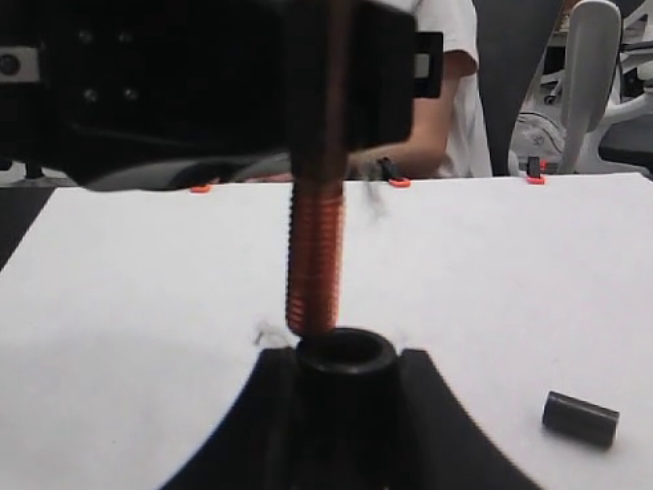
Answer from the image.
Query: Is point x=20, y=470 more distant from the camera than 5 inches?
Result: yes
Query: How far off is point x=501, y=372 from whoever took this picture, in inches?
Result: 15 inches
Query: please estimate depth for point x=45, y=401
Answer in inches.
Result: 13 inches
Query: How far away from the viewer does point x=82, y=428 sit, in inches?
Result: 13 inches
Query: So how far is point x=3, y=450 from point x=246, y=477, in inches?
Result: 11 inches
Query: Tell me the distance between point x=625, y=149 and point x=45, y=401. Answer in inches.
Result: 70 inches
